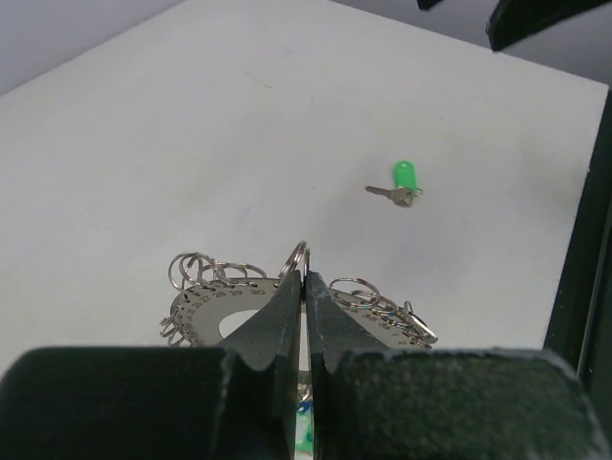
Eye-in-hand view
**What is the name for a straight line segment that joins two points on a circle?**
It is called a chord.

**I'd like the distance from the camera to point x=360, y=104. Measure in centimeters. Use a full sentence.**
Point x=360, y=104 lies at roughly 52.2 cm from the camera.

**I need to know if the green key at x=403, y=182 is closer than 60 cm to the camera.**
yes

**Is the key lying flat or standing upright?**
Lying flat

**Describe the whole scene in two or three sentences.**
A black gripper reaches over a pale tabletop towards a grey, flat object with metal rings around its rim. Farther away, a key with a green tag lies by itself on the surface. Dark pointed shapes poke into view at the top right.

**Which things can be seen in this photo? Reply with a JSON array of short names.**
["white tabletop", "key with a green tag", "grey plate-like object with metal rings around its rim", "black gripper fingers", "green and blue object partly hidden by the gripper", "dark pointed shapes at the top right"]

